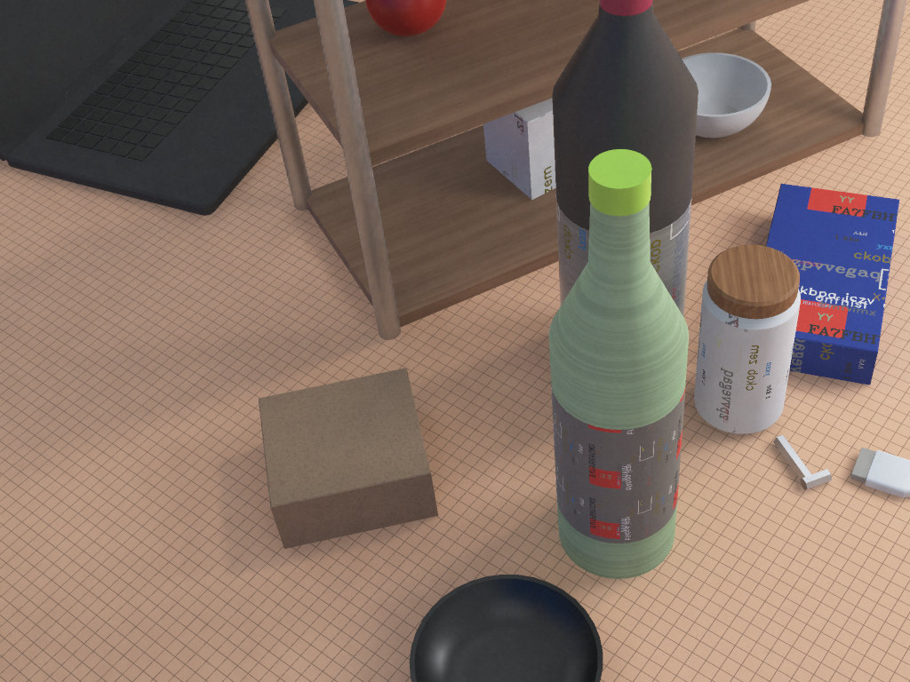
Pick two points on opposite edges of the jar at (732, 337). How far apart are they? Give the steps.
Physical size: about 5.9 cm
Opposite edges: (699, 335), (792, 342)
Apparent size = sqrt((792 - 699)^2 + (342 - 335)^2) = 93 px
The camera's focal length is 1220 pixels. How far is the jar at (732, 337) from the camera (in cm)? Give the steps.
Distance = focal length * physical size / apparent size = 1220 * 5.9 / 93 = 77.4 cm
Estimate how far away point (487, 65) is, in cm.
88.4
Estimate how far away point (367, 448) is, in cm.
80.5
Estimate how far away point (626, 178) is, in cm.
57.9
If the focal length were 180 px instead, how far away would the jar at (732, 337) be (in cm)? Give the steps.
Distance = focal length * physical size / apparent size = 180 * 5.9 / 93 = 11.4 cm
